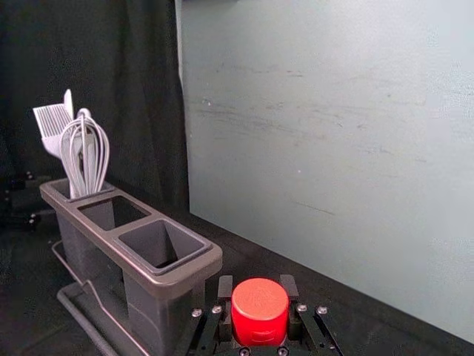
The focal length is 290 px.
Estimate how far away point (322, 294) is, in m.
0.40
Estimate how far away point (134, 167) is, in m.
0.98
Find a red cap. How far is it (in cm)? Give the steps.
Position in the image: (261, 302)
Endpoints: (231, 311), (287, 311)
Apparent size = 287 − 231 = 56 px
Physical size ≈ 2.5 cm
Distance from the camera = focal length × physical size ÷ apparent size = 290 × 2.5 ÷ 56 = 12.9 cm
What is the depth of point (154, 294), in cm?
18.7
